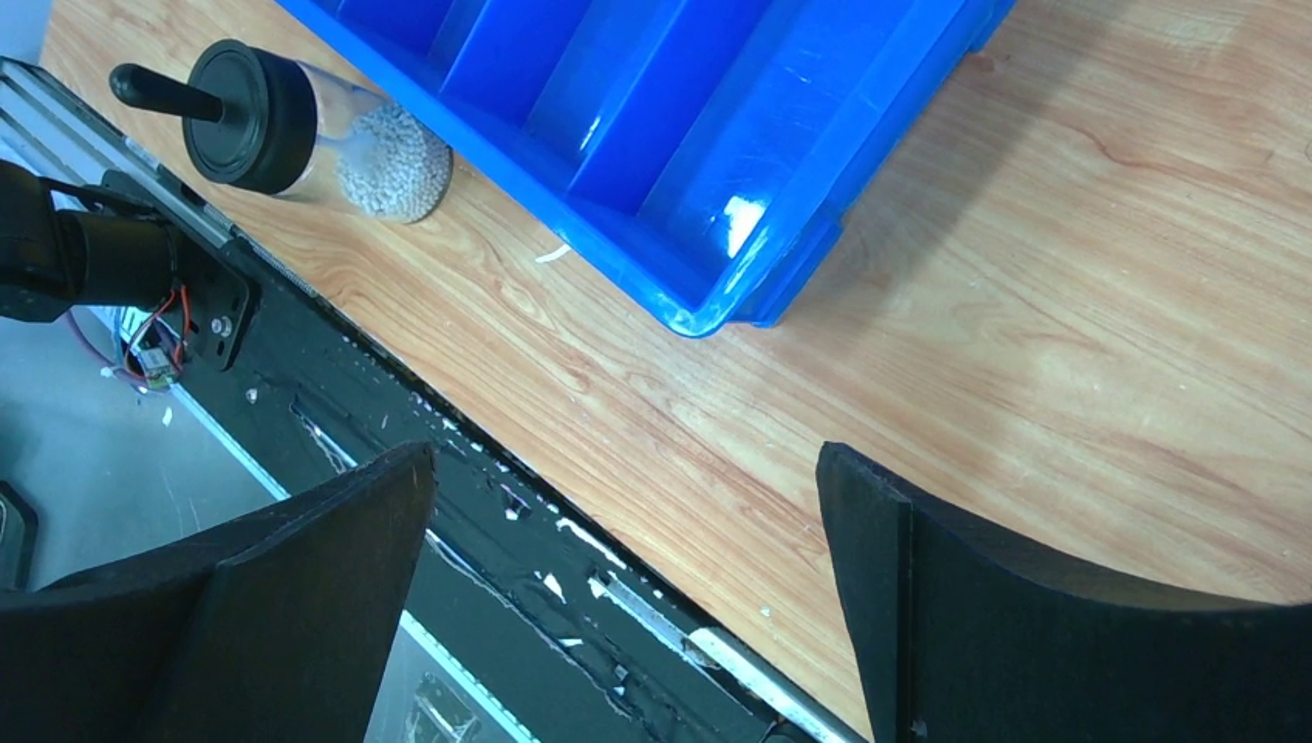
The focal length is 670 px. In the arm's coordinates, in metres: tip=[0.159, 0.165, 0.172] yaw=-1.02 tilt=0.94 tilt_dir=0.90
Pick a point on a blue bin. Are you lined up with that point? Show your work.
Blue bin: pixel (686, 124)
Where the gripper would land if lowered vertically: (791, 412)
Offset right in the picture ≈ -0.046 m
Offset up in the picture ≈ 0.130 m
Picture right, in the arm's axes = (cos(yaw), sin(yaw)) = (cos(-1.02), sin(-1.02)) = (0.523, -0.852)
Picture up, in the arm's axes = (-sin(yaw), cos(yaw)) = (0.852, 0.523)
Move = offset right × picture right + offset up × picture up = -0.046 × (0.523, -0.852) + 0.130 × (0.852, 0.523) = (0.087, 0.107) m
Target = tip + move = (0.159, 0.165) + (0.087, 0.107) = (0.246, 0.272) m
Length of the move = √(0.087² + 0.107²) = 0.138 m
Lined up (within 0.02 m)? 0.138 ≥ 0.02, so no
